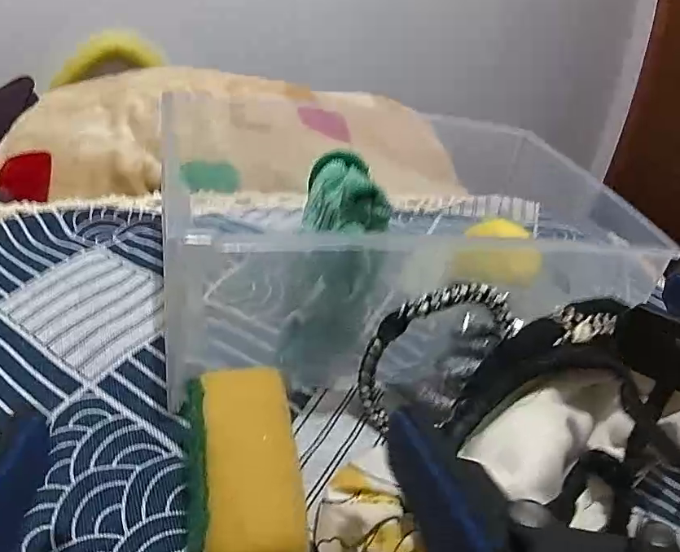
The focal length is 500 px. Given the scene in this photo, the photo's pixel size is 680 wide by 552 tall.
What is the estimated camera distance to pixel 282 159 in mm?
299

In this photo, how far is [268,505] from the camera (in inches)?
4.65

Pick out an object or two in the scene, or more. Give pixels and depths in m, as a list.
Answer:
- sponge (250, 478): 0.123 m
- bin (383, 274): 0.166 m

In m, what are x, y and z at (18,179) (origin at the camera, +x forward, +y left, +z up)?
(0.495, 0.373, 0.118)

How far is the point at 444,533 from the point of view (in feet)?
0.264

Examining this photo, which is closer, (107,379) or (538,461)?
(538,461)

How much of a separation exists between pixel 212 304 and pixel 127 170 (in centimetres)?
46.0

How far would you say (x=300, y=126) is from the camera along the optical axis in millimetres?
289

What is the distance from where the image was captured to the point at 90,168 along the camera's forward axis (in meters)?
0.522

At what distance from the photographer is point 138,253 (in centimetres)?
25.6

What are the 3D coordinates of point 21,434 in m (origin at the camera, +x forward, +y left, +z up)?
(0.079, 0.060, -0.031)

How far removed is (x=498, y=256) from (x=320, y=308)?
0.223 feet

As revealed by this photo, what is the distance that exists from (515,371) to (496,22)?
181.8 cm

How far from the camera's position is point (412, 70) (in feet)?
5.322

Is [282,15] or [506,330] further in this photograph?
[282,15]

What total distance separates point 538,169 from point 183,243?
0.912ft

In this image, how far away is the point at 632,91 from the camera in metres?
1.977

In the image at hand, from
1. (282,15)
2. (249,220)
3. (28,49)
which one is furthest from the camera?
(282,15)
